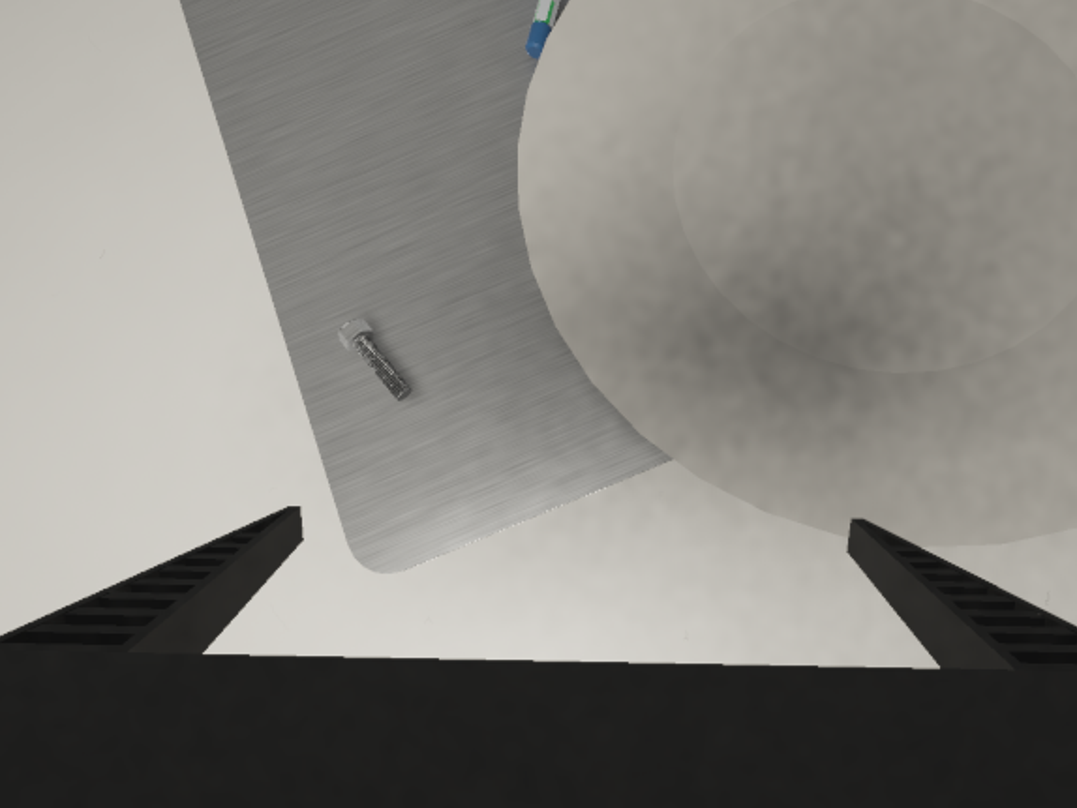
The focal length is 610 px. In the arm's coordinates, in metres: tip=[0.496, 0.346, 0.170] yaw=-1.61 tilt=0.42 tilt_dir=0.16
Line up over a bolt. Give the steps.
Bolt: at (372, 357)
Spot straight below the gripper: (598, 519)
Offset right in the picture ≈ -0.076 m
Offset up in the picture ≈ 0.051 m
Picture right, in the arm's axes = (cos(yaw), sin(yaw)) = (cos(-1.61), sin(-1.61)) = (-0.039, -0.999)
Picture up, in the arm's axes = (-sin(yaw), cos(yaw)) = (0.999, -0.039)
Move = offset right * picture right + offset up * picture up = -0.076 * (-0.039, -0.999) + 0.051 * (0.999, -0.039) = (0.054, 0.074) m
Target = tip + move = (0.496, 0.346) + (0.054, 0.074) = (0.550, 0.420) m
Length of the move = sqrt(0.054^2 + 0.074^2) = 0.092 m
Lined up already (within 0.02 m)? 0.092 >= 0.02, so no
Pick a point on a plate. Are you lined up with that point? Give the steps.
Plate: at (875, 222)
Spot straight below the gripper: (598, 519)
Offset right in the picture ≈ 0.090 m
Offset up in the picture ≈ 0.099 m
Picture right, in the arm's axes = (cos(yaw), sin(yaw)) = (cos(-1.61), sin(-1.61)) = (-0.039, -0.999)
Picture up, in the arm's axes = (-sin(yaw), cos(yaw)) = (0.999, -0.039)
Move = offset right * picture right + offset up * picture up = 0.090 * (-0.039, -0.999) + 0.099 * (0.999, -0.039) = (0.095, -0.094) m
Target = tip + move = (0.496, 0.346) + (0.095, -0.094) = (0.591, 0.252) m
Length of the move = sqrt(0.095^2 + (-0.094)^2) = 0.134 m
Lined up (within 0.02 m)? 0.134 >= 0.02, so no
